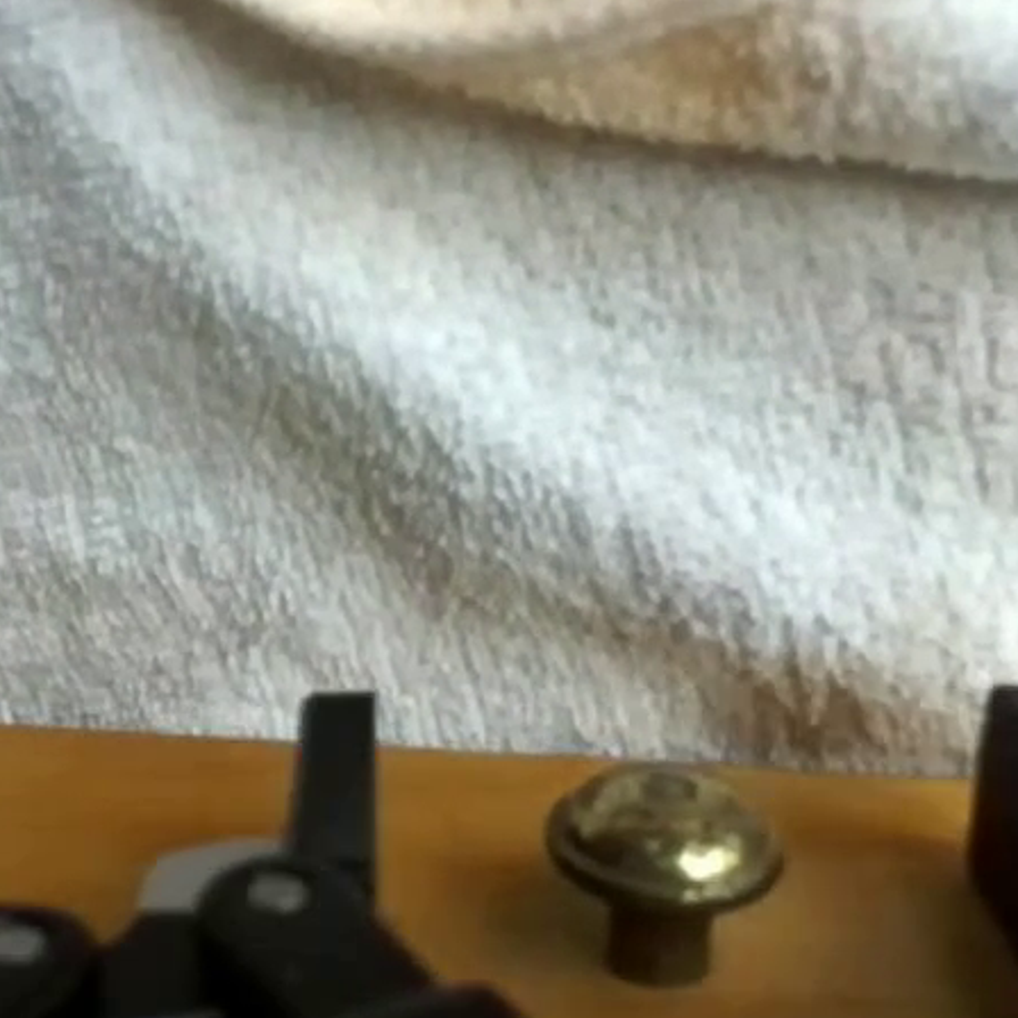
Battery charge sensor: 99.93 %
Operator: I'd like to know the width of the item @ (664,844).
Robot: The span of the item @ (664,844) from edge to edge is 1.8 cm.
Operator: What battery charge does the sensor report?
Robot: 99.93 %
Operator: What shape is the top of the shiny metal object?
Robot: It is round and domed, like a mushroom cap.
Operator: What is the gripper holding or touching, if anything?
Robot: Nothing that can be seen.
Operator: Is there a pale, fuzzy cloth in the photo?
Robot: Yes, a pale, fuzzy cloth fills most of the photo.
